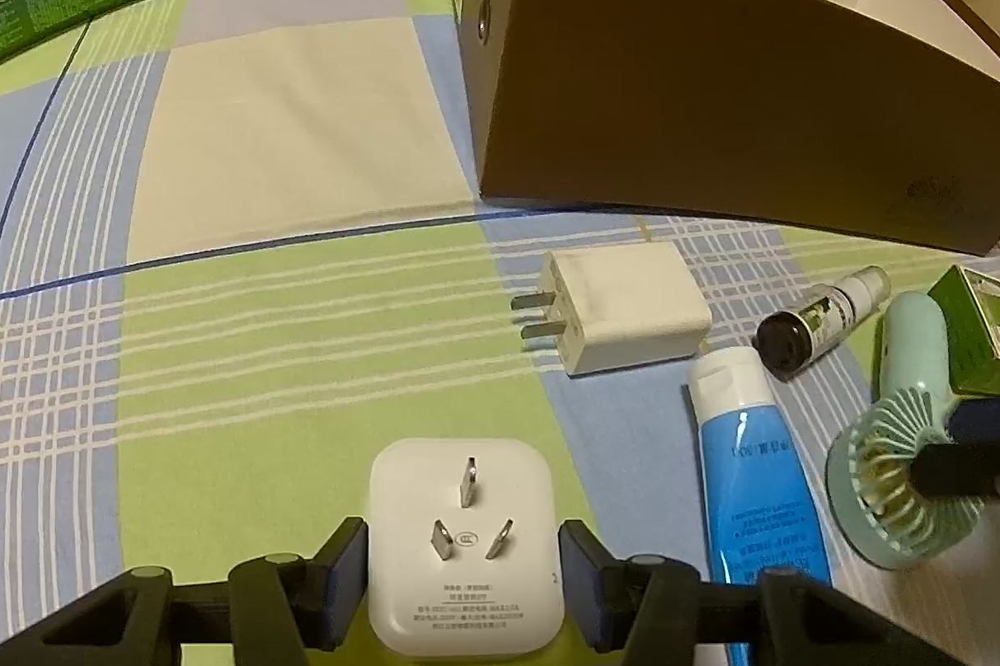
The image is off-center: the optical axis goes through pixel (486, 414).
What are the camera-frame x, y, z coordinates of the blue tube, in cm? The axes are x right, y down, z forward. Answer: 9.4, 4.3, 17.5
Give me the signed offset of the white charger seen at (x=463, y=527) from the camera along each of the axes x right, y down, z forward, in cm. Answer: 0.0, 3.4, 14.2
